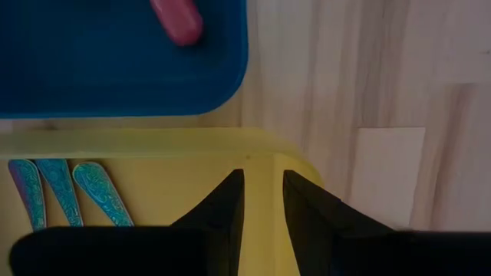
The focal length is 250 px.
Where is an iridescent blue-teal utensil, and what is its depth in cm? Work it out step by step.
Location: (54, 167)
Edge pixels: (49, 158), (82, 220)
Apparent size = sqrt((82 - 49)**2 + (220 - 158)**2) = 70 px
True size ~ 4.4 cm
Depth = focal length * true size / apparent size = 250 * 4.4 / 70 = 15.7 cm
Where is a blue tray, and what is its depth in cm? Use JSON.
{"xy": [93, 62], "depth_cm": 13.5}
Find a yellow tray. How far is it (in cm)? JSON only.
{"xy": [167, 165], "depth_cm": 15.2}
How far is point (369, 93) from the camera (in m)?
0.142
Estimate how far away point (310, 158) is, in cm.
15.2
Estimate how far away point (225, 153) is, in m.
0.150
